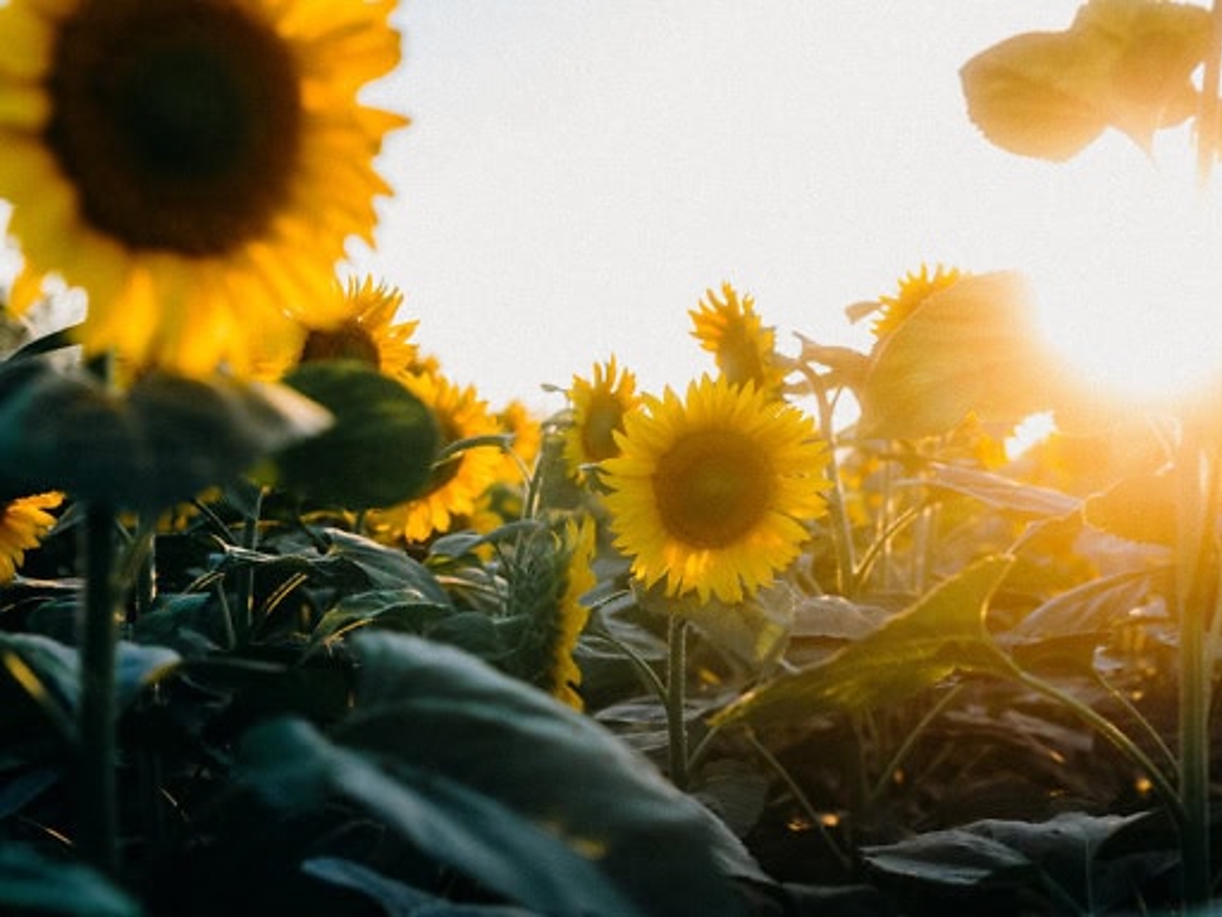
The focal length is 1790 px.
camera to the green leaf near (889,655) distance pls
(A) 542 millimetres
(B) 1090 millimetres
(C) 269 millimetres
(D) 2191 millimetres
B
